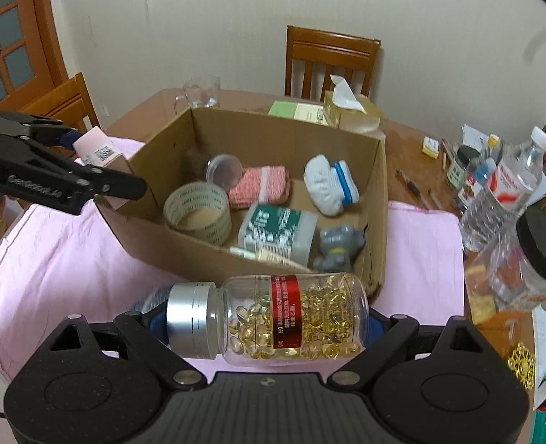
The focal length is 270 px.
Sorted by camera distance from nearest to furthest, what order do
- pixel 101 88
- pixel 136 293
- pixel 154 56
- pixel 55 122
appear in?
pixel 55 122 → pixel 136 293 → pixel 154 56 → pixel 101 88

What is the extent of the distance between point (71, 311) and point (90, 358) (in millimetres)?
308

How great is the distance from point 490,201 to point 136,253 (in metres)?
0.480

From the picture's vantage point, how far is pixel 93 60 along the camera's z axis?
1.270 meters

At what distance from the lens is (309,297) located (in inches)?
4.18

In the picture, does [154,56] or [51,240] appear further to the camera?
[154,56]

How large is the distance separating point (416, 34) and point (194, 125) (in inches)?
39.69

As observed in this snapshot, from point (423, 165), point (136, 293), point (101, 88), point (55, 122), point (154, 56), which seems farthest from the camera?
point (101, 88)

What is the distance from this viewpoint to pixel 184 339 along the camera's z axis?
97 mm

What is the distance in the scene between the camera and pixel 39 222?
1.161 feet

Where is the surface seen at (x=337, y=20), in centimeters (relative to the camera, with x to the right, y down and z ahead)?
(26.9, -83.7, 85.2)

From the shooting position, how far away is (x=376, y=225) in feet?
0.831

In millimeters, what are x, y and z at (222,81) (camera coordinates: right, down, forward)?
(-257, -727, 1233)

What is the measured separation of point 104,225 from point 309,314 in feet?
1.234

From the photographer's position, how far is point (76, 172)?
0.399 feet

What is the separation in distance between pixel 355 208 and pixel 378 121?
176mm

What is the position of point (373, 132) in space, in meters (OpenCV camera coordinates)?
(0.180, -0.161, 0.439)

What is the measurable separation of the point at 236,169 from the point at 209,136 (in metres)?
0.087

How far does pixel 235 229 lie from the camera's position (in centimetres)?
34.9

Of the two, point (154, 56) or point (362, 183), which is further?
point (154, 56)

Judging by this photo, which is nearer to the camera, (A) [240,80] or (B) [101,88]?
(A) [240,80]

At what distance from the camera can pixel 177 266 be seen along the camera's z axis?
0.274m

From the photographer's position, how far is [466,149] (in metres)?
0.400
